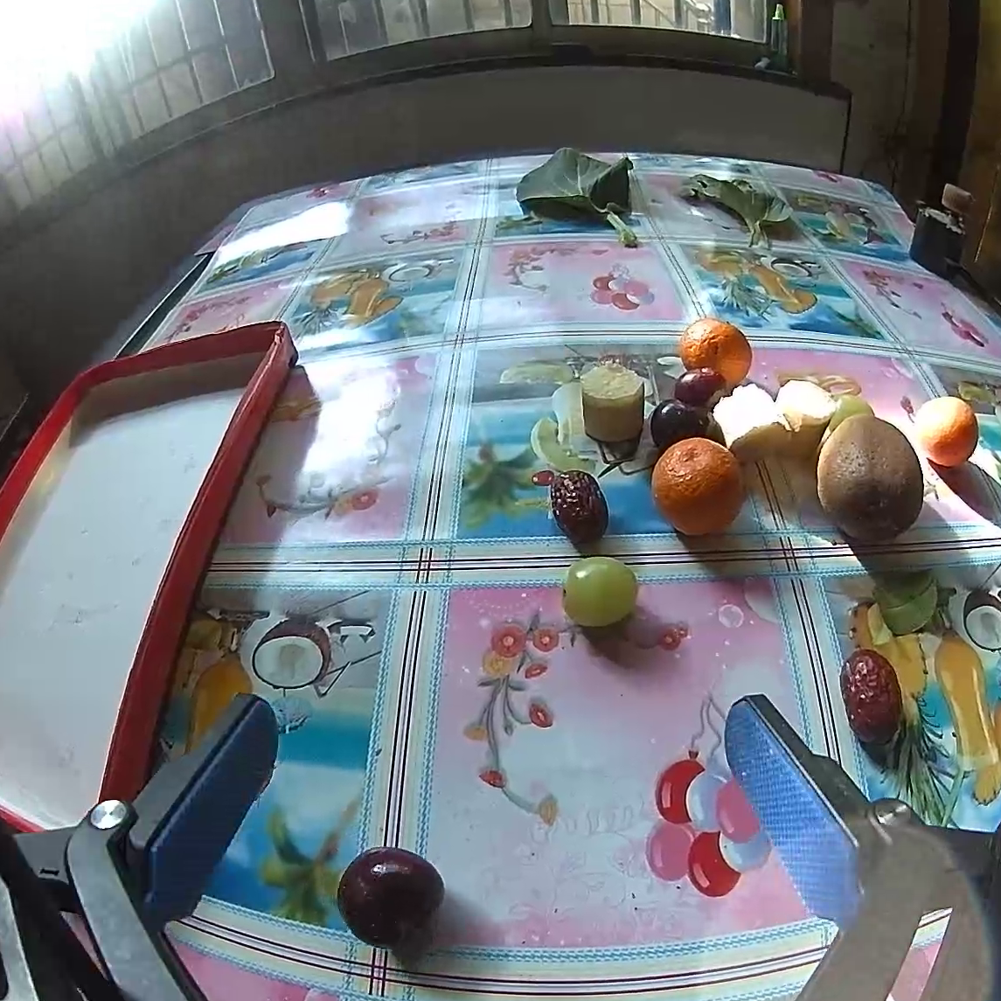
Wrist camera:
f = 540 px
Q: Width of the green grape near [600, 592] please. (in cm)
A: approximately 2.5 centimeters
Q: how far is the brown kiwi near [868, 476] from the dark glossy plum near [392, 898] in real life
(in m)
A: approximately 0.210 meters
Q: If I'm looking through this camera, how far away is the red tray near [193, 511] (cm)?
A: approximately 19.9 centimeters
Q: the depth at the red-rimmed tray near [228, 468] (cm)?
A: approximately 22.5 centimeters
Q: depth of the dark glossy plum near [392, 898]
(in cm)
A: approximately 11.9 centimeters
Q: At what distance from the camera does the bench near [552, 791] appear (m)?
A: approximately 0.153 meters
